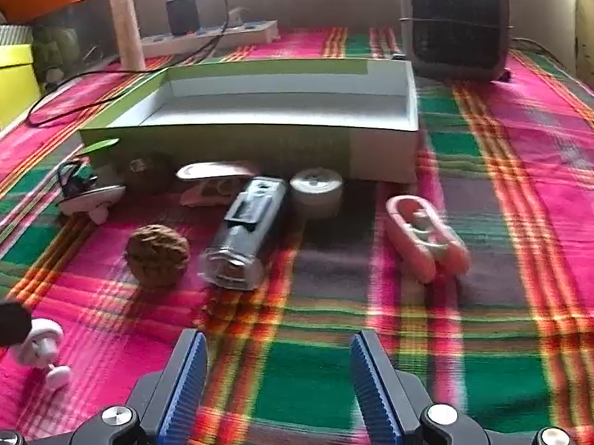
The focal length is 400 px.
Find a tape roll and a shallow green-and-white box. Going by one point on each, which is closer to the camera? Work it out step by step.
Tape roll: pixel (314, 192), depth ≈ 20.0 cm
Shallow green-and-white box: pixel (279, 110), depth ≈ 32.5 cm
Comparison: 20.0 < 32.5
Answer: tape roll
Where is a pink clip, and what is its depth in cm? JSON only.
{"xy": [425, 238], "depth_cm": 17.3}
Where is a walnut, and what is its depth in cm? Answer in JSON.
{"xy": [156, 254], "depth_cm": 17.3}
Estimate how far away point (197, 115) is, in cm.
34.1
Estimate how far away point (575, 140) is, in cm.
25.3
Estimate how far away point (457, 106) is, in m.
0.31
